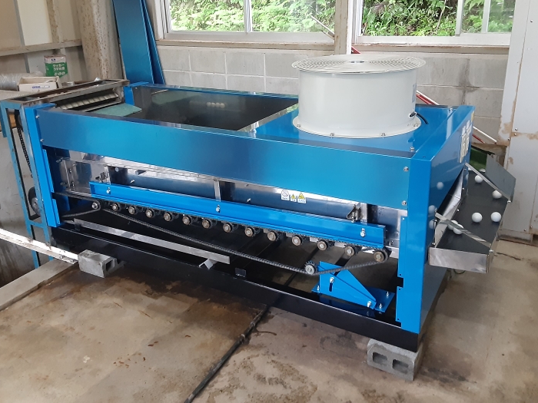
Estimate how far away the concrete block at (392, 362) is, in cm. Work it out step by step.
Endpoints: (366, 359), (421, 359)
True size ≈ 23.0 cm
Size in pixels = 421 - 366 = 55 px
Focal length ≈ 490 px
Depth = focal length * true size / size in pixels = 490 * 23.0 / 55 = 204.9 cm
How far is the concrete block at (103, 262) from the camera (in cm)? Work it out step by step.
Endpoints: (78, 253), (122, 266)
True size ≈ 26.8 cm
Size in pixels = sqrt((122 - 78)^2 + (266 - 253)^2) = 46 px
Depth = focal length * true size / size in pixels = 490 * 26.8 / 46 = 285.5 cm
